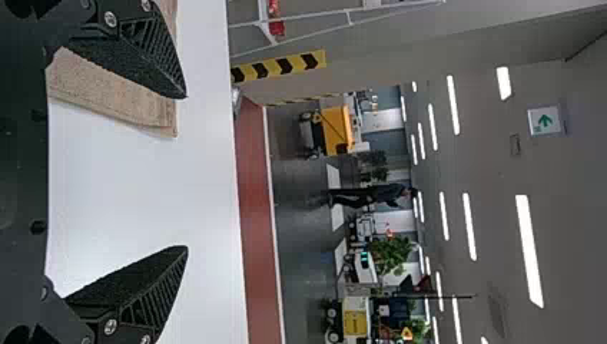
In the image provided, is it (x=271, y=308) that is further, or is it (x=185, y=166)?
(x=271, y=308)

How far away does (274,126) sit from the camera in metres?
3.634

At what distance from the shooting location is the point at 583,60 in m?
2.362

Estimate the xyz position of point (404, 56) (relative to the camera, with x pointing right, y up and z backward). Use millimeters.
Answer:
(695, 824, -2237)

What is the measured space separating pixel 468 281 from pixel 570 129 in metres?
4.801

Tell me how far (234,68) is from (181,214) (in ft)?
6.885

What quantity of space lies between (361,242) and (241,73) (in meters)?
7.797

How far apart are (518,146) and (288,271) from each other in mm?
3021

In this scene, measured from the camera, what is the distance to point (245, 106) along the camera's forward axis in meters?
2.852

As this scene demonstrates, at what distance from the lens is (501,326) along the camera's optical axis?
4694 mm

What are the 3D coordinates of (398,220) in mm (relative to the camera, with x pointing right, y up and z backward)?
(3201, -1742, -10987)

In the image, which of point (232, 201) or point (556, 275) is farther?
point (556, 275)

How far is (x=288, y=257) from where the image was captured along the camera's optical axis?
142.96 inches

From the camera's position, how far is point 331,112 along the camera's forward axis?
4.655m

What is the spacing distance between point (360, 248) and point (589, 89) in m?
7.475

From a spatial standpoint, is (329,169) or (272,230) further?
(329,169)

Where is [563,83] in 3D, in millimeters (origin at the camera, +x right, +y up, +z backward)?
(2169, 738, -2617)

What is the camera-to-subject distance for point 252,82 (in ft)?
8.008

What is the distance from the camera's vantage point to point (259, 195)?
2.982 m

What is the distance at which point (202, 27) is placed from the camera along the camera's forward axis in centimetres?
54.9

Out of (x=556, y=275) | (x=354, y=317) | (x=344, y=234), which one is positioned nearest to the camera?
(x=556, y=275)

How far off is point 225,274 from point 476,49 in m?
2.413

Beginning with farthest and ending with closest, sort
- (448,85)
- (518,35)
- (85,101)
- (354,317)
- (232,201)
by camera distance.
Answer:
(448,85) > (354,317) > (518,35) > (232,201) > (85,101)
